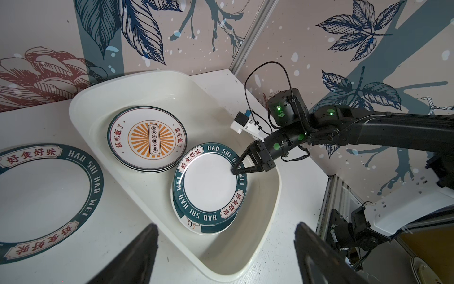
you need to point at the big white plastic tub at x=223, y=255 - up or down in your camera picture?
Down.
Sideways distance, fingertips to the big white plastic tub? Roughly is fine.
4 millimetres to the left.
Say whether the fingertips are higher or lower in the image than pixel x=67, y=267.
Higher.
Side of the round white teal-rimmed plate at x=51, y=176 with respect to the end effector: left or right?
Left.
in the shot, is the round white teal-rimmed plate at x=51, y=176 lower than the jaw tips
No.
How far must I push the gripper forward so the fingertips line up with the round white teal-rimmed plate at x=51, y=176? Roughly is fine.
175 millimetres.
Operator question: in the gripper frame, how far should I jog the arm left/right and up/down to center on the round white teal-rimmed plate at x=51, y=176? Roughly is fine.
319 millimetres to the left, then 103 millimetres down.
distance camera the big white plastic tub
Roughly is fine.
350 millimetres.
